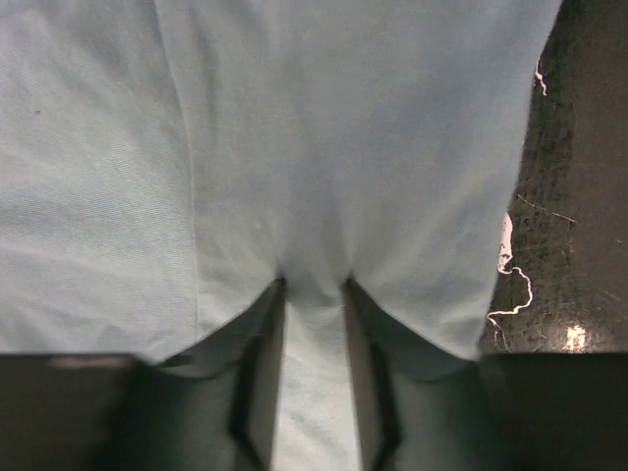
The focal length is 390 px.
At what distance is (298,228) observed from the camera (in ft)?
0.458

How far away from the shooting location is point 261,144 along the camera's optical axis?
126 mm

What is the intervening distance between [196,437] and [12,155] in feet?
0.461

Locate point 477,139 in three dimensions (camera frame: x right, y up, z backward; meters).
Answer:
(0.050, 0.032, -0.121)

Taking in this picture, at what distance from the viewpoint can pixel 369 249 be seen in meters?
0.142

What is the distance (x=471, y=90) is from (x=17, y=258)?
0.187 meters

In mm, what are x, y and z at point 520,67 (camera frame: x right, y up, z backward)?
(59, 50, -110)

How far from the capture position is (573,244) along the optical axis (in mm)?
134

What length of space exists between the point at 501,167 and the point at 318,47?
0.070 m

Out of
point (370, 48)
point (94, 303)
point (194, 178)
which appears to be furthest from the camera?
point (94, 303)

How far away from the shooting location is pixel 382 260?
0.144 metres

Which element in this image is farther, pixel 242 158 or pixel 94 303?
pixel 94 303

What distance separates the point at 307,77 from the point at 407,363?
0.086 m

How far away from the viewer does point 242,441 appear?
65mm

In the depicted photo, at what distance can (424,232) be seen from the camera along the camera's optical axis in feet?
0.451

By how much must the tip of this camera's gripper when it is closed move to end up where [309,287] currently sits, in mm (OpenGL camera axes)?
(-2, 1, -4)

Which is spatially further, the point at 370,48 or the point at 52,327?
the point at 52,327

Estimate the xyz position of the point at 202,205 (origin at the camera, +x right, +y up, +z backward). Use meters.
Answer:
(-0.041, 0.012, -0.138)

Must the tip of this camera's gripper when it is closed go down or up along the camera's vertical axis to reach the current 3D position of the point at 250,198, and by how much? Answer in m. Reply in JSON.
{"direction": "up", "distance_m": 0.034}

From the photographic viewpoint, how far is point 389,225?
0.449 ft

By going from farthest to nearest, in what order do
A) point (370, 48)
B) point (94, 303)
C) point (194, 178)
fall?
point (94, 303), point (194, 178), point (370, 48)

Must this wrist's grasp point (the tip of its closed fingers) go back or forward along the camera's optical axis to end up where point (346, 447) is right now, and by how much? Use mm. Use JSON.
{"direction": "forward", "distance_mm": 49}

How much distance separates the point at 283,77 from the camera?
115mm

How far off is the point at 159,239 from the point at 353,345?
0.279 ft

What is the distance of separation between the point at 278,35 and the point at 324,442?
0.607 ft

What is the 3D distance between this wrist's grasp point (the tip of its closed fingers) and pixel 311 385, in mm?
58
